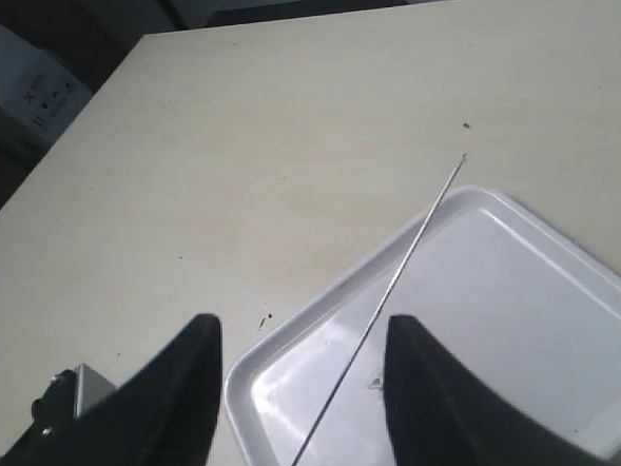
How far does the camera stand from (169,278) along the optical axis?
513mm

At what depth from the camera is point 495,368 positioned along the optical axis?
1.062ft

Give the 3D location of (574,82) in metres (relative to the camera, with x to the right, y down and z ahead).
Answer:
(0.213, -0.122, 0.422)

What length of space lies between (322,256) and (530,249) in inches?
6.42

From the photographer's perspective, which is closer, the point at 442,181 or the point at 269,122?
the point at 442,181

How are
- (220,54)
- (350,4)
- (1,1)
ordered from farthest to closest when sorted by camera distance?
(1,1), (350,4), (220,54)

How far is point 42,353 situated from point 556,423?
0.48 m

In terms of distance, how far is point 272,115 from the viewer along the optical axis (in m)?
0.59

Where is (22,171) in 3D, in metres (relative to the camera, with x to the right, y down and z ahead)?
(-0.957, -0.206, 1.729)

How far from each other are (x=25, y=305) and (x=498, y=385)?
52.3cm

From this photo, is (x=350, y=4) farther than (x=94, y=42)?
No

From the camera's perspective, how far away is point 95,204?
66.1cm

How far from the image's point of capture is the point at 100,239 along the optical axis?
60.8cm

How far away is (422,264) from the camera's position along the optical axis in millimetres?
387

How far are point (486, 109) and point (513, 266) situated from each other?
0.16 m

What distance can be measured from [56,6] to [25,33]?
0.14 metres

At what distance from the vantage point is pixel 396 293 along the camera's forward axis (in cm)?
38.3

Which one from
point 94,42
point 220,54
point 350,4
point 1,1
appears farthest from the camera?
point 94,42

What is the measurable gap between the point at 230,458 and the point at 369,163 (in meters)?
0.27

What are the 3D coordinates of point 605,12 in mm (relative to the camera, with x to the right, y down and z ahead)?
(256, -192, 449)

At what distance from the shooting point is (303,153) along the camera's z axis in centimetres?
52.9

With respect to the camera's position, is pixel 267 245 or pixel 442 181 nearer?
pixel 442 181

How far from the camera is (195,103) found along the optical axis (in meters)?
0.69
